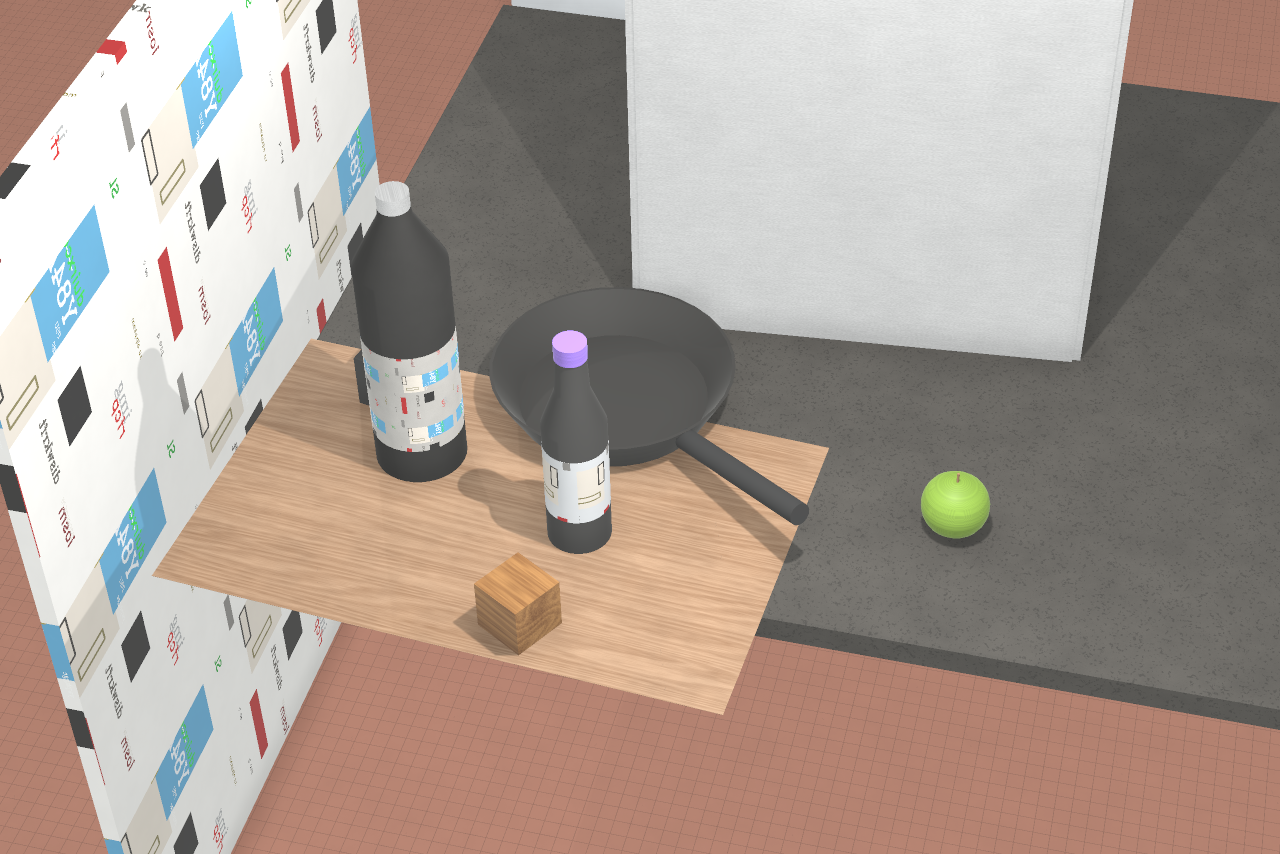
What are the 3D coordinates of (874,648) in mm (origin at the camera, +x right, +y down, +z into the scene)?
(208, 197, 2026)

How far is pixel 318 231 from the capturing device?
9.335 ft

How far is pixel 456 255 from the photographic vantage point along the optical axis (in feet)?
7.95

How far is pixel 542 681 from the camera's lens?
3093 millimetres

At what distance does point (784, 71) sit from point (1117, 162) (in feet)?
1.89

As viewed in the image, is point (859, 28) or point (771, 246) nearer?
point (859, 28)

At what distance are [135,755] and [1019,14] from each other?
1270 millimetres

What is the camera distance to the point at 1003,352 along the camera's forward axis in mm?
2285

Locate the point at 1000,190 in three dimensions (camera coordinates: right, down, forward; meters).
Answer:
(0.340, -0.223, 2.152)

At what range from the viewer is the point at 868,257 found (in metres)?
2.23

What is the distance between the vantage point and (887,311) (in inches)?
89.54

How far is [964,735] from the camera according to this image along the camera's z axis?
3.01 meters

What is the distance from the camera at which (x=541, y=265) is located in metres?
2.41

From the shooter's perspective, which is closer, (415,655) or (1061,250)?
(1061,250)

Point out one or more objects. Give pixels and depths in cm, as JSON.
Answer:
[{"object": "pan", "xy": [635, 379], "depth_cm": 226.5}, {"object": "bottle", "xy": [409, 342], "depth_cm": 205.1}]

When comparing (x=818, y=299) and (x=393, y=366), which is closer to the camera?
(x=393, y=366)

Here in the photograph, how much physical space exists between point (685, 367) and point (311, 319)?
0.75 metres

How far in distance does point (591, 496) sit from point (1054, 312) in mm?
519
